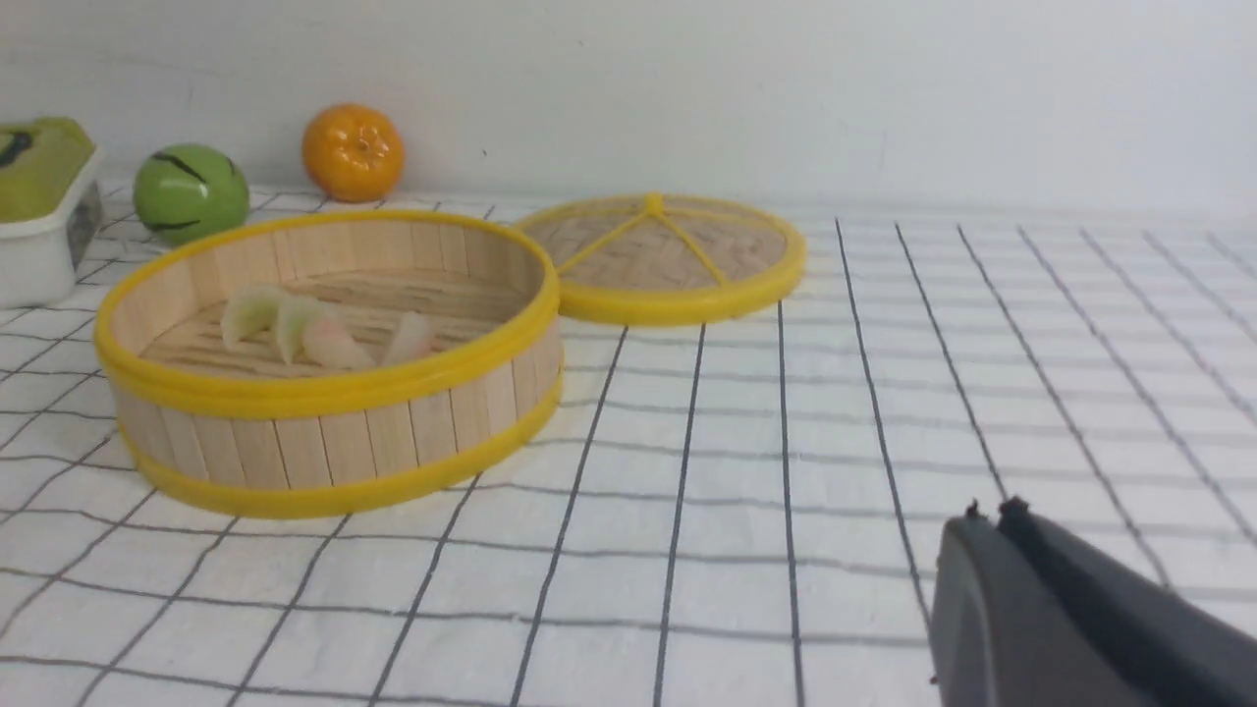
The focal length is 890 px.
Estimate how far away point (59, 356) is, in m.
0.53
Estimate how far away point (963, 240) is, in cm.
69.7
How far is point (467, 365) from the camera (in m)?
0.40
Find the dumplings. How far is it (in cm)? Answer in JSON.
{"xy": [313, 333], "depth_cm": 45.9}
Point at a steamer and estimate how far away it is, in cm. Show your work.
Position in the image: (335, 388)
Edges: (113, 396), (559, 329)
Apparent span = √((559 - 113)² + (396 - 329)²) = 451 px
True span ≈ 20.3 cm
Depth = focal length · true span / apparent span = 890 · 20.3 / 451 = 40.1 cm
